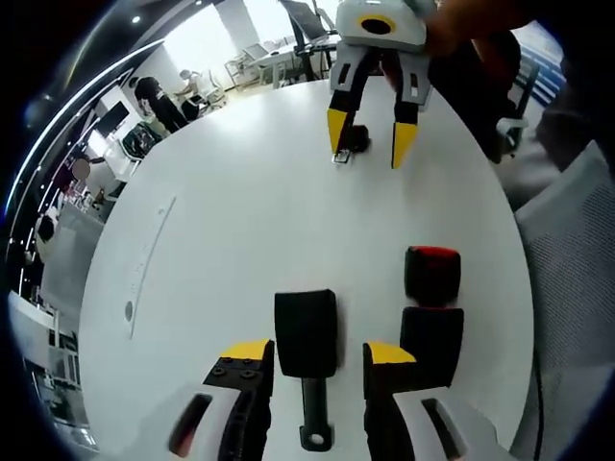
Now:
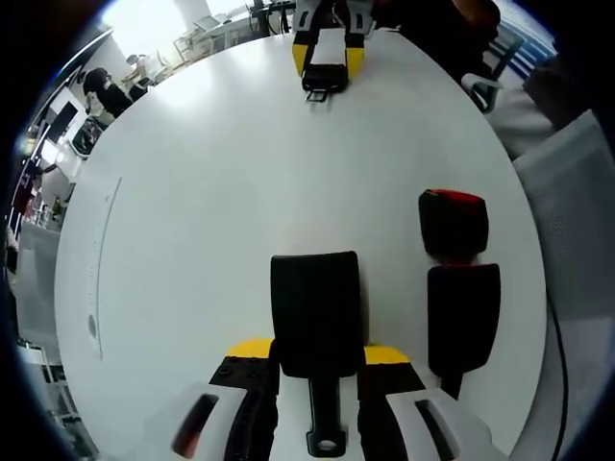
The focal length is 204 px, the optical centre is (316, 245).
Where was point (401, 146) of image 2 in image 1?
[403, 205]
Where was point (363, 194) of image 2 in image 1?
[363, 244]
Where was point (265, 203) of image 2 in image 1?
[290, 241]
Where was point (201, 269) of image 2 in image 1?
[234, 281]
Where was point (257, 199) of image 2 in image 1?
[284, 237]
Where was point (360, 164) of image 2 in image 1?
[366, 219]
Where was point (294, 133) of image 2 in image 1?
[320, 186]
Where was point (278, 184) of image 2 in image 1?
[301, 228]
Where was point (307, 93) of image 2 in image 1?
[336, 150]
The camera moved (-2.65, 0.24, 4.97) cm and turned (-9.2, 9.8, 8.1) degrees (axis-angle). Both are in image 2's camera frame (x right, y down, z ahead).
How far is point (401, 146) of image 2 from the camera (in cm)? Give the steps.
In image 1: (403, 205)
Lens distortion: too large to triangulate
Estimated depth ≈ 15.9 cm
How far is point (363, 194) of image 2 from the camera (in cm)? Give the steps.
In image 1: (363, 244)
Lens distortion: small
Corrected for the turn = (363, 244) rotated by (9.2, -9.8, -8.1) degrees = (325, 207)
Disparity in x = 325 − 363 = -38 px
Pixels from centre = 325 − 316 = 9 px
Depth = (focal length × move right − pixels from centre × move ahead) ÷ disparity = (204 × (-2.65) − 9 × 4.97) ÷ (-38) = (-540.6 − 44.73) ÷ (-38) = -585.33 ÷ (-38) = 15.4 cm
